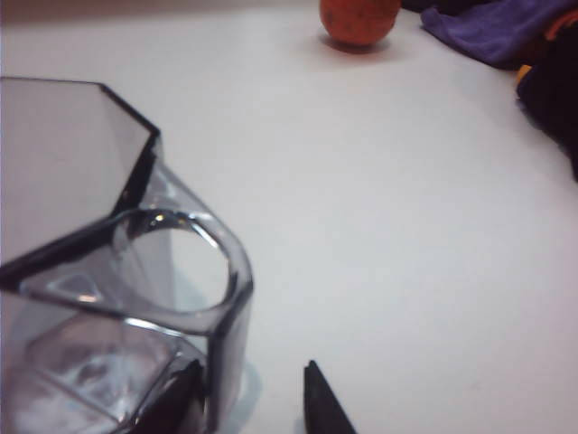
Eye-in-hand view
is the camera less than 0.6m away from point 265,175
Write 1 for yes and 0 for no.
1
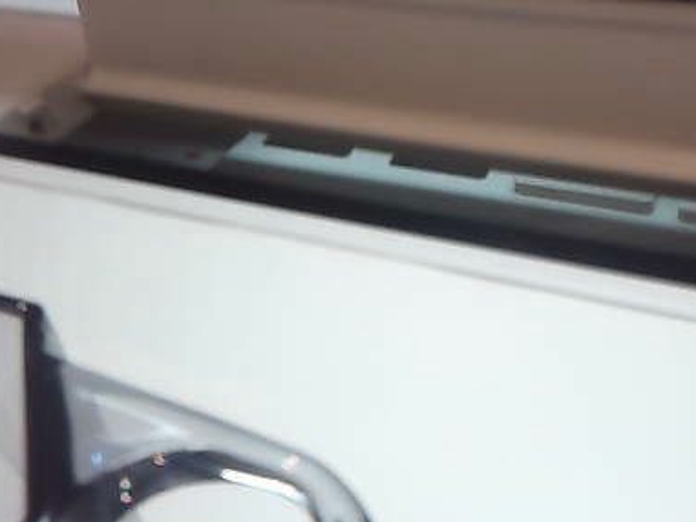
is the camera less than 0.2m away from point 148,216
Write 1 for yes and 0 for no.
0
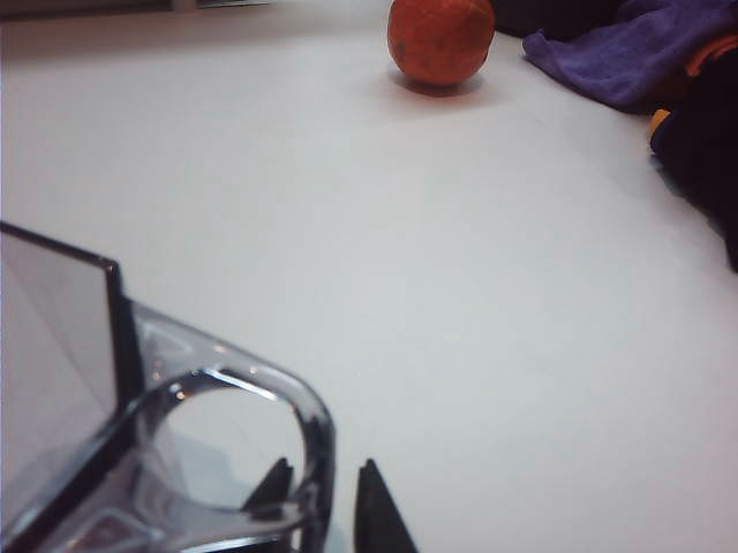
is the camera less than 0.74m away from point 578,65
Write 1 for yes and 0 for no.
1
